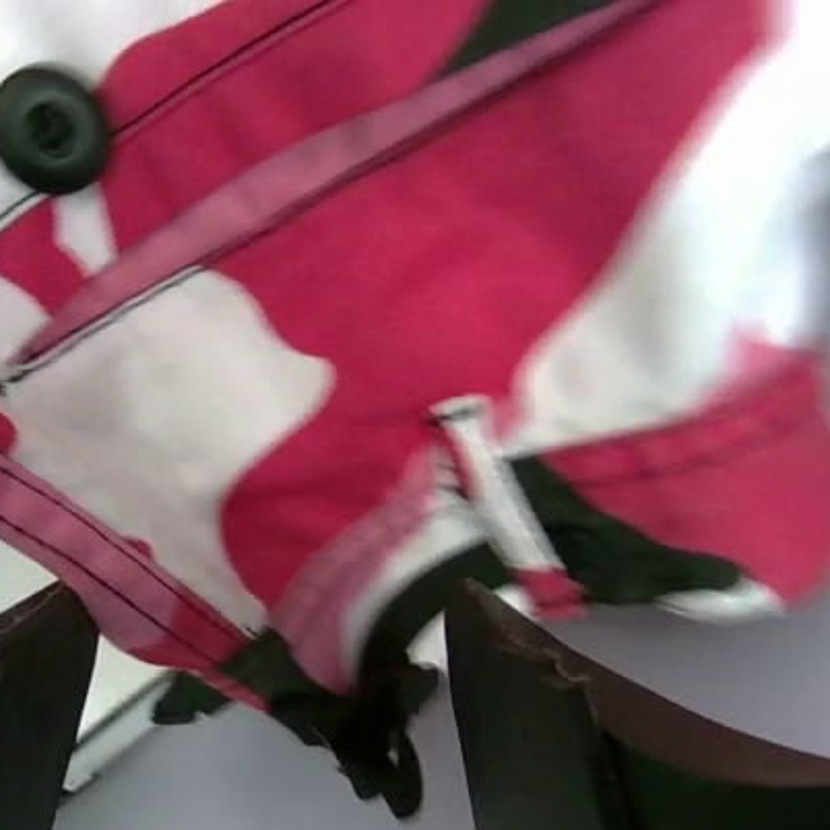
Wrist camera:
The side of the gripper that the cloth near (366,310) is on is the right.
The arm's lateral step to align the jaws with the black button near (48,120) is 3.6 cm to the left.
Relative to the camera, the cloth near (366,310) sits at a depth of 15.4 cm.
